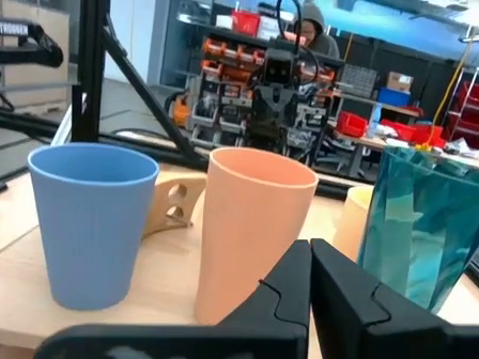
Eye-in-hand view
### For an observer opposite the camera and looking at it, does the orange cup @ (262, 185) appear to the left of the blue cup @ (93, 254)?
Yes

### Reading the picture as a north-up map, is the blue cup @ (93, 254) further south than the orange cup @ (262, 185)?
Yes

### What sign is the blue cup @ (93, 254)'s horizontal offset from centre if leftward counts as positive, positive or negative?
Positive

